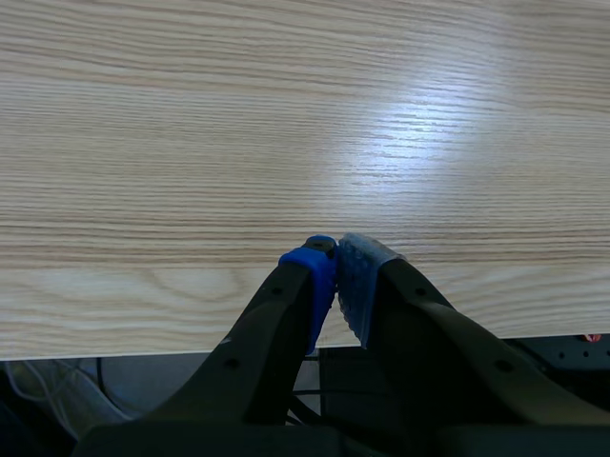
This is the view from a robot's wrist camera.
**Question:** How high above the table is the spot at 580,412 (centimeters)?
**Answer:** 11.1

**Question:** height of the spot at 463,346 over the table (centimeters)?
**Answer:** 9.5

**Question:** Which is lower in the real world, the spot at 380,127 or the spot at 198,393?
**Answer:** spot at 380,127

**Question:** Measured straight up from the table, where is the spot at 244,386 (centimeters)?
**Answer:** 9.7

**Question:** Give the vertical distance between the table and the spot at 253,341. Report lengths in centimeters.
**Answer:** 8.7

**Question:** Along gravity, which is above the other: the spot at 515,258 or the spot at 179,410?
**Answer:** spot at 179,410

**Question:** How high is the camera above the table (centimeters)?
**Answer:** 16.3

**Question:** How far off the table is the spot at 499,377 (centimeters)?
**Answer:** 10.3

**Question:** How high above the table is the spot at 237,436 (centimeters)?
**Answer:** 11.5

